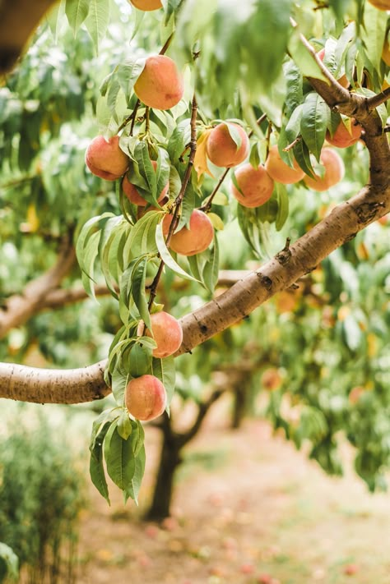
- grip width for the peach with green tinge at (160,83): 0.071 m
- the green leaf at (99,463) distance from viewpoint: 1.084 m
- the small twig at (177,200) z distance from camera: 1.079 m
